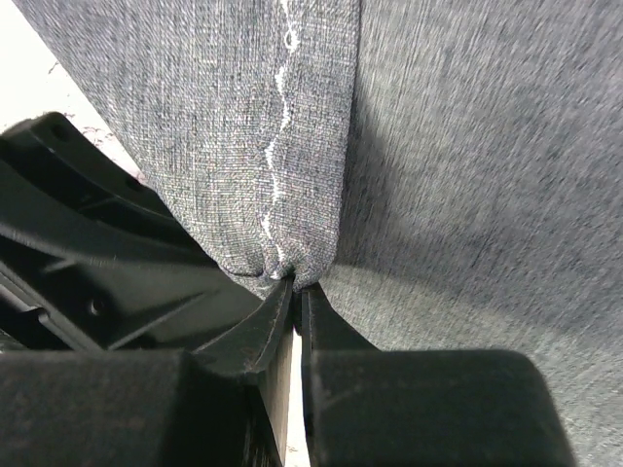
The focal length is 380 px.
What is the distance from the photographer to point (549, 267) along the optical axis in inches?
4.52

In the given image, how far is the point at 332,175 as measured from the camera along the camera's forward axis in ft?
0.429

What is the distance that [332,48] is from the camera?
0.374 ft

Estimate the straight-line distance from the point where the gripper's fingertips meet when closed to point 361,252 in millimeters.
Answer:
28

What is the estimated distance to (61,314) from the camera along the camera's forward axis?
12.7 centimetres

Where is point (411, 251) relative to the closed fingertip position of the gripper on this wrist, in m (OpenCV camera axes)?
(0.041, -0.014, -0.010)

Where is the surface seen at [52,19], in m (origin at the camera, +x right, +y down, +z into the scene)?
(-0.085, -0.070, 0.122)

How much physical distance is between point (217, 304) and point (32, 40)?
0.611 feet

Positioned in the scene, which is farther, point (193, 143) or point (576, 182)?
point (193, 143)

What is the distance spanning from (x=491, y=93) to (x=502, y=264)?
5.3cm

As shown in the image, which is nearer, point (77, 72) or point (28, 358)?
point (28, 358)

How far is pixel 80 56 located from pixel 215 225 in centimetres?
7.1

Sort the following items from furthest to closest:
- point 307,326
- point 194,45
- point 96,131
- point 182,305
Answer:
1. point 96,131
2. point 182,305
3. point 194,45
4. point 307,326

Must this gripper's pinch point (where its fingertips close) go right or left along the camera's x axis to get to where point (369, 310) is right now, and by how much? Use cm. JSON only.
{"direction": "right", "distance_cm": 3.0}

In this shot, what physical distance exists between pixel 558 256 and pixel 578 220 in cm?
1.3

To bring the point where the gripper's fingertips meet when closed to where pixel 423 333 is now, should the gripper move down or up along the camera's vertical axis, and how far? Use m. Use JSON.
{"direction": "down", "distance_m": 0.020}

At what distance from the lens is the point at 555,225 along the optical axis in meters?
0.108

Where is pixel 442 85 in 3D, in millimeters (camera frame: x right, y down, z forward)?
(36, -42, 106)

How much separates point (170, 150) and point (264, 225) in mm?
42

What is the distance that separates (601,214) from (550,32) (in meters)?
0.048

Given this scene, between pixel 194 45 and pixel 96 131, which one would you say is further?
pixel 96 131

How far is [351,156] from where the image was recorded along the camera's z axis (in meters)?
0.133

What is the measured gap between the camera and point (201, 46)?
0.400 feet

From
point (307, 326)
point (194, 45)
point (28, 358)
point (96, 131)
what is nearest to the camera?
point (28, 358)

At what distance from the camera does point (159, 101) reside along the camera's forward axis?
12.9cm

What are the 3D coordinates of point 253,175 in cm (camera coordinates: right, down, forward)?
(-2.1, -2.1, 13.1)

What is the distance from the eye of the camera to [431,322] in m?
0.150
